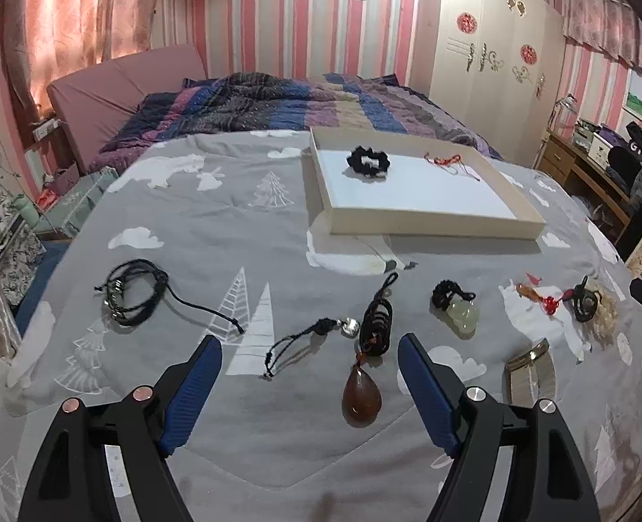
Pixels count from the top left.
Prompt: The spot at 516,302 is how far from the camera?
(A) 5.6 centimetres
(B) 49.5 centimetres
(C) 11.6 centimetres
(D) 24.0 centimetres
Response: D

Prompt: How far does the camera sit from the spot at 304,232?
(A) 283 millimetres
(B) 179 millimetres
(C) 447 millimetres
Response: A

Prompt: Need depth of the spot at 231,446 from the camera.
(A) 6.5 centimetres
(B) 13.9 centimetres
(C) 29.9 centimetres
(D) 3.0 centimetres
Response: B

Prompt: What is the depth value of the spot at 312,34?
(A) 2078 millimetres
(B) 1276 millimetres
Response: A

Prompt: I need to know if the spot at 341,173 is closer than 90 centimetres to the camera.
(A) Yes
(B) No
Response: A

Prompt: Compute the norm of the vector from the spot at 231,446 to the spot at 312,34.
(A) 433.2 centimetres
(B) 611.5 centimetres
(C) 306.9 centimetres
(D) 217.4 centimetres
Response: C

